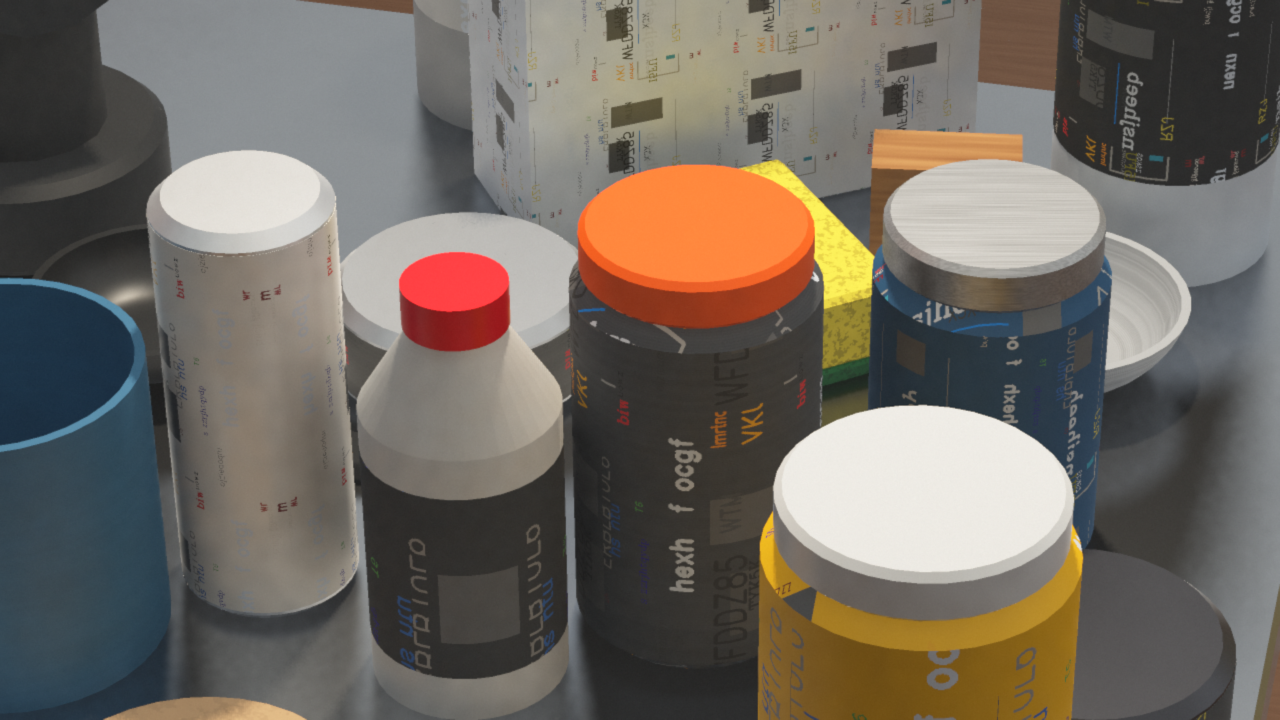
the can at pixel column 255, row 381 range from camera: 102.2 centimetres.
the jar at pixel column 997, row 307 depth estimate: 102.2 centimetres.
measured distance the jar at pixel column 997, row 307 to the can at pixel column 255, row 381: 21.0 centimetres.
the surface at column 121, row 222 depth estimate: 123.4 centimetres.
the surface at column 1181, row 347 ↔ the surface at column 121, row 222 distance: 35.9 centimetres.
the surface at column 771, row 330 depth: 99.0 centimetres.
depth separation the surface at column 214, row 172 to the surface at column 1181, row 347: 16.2 centimetres.
